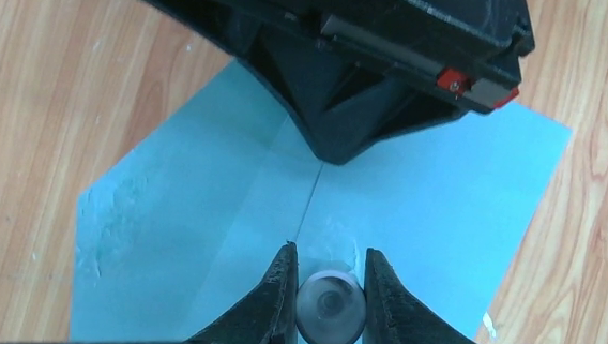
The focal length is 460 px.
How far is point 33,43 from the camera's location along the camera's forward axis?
215 mm

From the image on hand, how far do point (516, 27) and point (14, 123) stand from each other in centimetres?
20.6

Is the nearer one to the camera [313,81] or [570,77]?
[313,81]

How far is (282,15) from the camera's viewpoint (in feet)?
0.33

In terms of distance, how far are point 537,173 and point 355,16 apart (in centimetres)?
13.6

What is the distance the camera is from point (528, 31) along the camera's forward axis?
0.327 ft

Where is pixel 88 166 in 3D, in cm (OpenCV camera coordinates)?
(-9.2, -0.2, 20.6)

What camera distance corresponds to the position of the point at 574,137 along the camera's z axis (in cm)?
18.8

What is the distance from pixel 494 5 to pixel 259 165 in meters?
0.12

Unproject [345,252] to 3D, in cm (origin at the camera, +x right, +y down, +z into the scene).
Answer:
(1.7, 3.3, 19.0)

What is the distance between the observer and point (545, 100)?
0.19 m

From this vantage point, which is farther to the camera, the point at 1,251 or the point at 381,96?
the point at 1,251

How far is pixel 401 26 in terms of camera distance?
0.09 m

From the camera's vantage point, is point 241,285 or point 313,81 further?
point 241,285

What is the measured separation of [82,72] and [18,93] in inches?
1.17

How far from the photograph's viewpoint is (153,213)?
0.612 ft

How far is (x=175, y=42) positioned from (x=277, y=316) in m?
0.15

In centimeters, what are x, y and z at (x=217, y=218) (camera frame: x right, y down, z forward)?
(-3.6, 2.0, 19.6)

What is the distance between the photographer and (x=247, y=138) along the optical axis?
196 millimetres

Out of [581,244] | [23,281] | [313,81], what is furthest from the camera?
[23,281]

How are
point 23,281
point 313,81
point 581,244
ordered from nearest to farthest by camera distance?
point 313,81 < point 581,244 < point 23,281

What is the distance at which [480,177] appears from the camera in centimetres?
18.8

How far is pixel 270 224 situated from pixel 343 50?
0.11 m
